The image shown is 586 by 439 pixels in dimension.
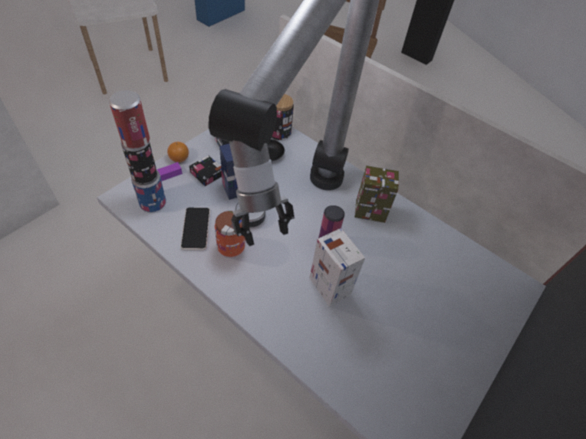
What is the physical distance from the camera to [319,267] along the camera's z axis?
101.6 centimetres

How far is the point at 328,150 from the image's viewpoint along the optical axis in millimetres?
1203

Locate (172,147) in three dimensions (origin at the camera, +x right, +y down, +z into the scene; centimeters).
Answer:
(-36.1, -21.5, 128.0)

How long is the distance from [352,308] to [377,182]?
33.4 cm

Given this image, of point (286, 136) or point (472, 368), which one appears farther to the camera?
point (286, 136)

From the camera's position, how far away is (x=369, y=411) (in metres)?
0.913

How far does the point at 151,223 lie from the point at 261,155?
0.596m

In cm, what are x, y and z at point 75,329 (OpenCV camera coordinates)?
(-87.4, 44.0, 171.6)

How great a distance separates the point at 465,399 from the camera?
3.096 feet

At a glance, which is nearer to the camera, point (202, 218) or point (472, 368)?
point (472, 368)

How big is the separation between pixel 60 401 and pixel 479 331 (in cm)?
144.8

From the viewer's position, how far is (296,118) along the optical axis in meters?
1.642

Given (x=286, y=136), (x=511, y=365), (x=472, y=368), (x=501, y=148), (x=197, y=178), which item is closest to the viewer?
(x=511, y=365)

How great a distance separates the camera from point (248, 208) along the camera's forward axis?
2.360 ft

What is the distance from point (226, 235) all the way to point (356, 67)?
510 millimetres

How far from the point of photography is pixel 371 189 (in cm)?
113.8

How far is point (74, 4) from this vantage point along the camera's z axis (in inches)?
93.01

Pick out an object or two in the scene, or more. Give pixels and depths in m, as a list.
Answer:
- block (169, 171): 1.262 m
- box (336, 267): 0.934 m
- can (331, 220): 1.059 m
